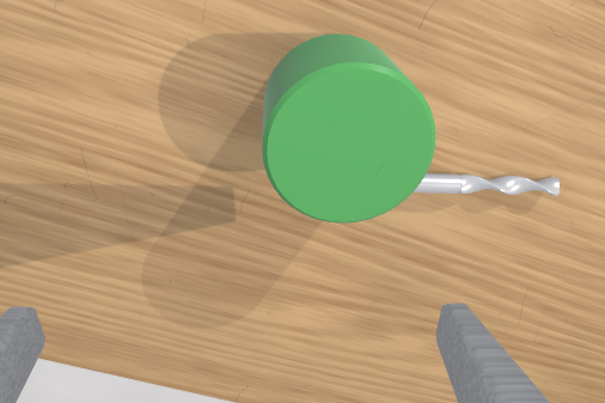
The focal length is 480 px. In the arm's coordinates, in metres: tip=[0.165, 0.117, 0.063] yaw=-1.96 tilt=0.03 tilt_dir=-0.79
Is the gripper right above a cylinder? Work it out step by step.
Cylinder: at (344, 130)
Going straight down, the gripper lands at: (249, 197)
Offset right in the picture ≈ 0.028 m
Offset up in the picture ≈ 0.043 m
Picture right, in the arm's axes = (cos(yaw), sin(yaw)) = (cos(-1.96), sin(-1.96)) = (-0.379, -0.925)
Picture up, in the arm's axes = (-sin(yaw), cos(yaw)) = (0.925, -0.379)
Move = offset right × picture right + offset up × picture up = 0.028 × (-0.379, -0.925) + 0.043 × (0.925, -0.379) = (0.029, -0.042) m
New position = tip + move = (0.165, 0.117) + (0.029, -0.042) = (0.194, 0.075) m
Distance to move = √(0.029² + (-0.042)²) = 0.051 m
Lined up (within 0.02 m)? 0.051 ≥ 0.02, so no
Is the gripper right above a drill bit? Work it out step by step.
Drill bit: at (480, 183)
Going straight down, the gripper lands at: (249, 197)
Offset right in the picture ≈ 0.086 m
Offset up in the picture ≈ 0.008 m
Picture right, in the arm's axes = (cos(yaw), sin(yaw)) = (cos(-1.96), sin(-1.96)) = (-0.379, -0.925)
Picture up, in the arm's axes = (-sin(yaw), cos(yaw)) = (0.925, -0.379)
Move = offset right × picture right + offset up × picture up = 0.086 × (-0.379, -0.925) + 0.008 × (0.925, -0.379) = (-0.025, -0.083) m
New position = tip + move = (0.165, 0.117) + (-0.025, -0.083) = (0.140, 0.034) m
Distance to move = √((-0.025)² + (-0.083)²) = 0.087 m
Lined up (within 0.02 m)? 0.087 ≥ 0.02, so no
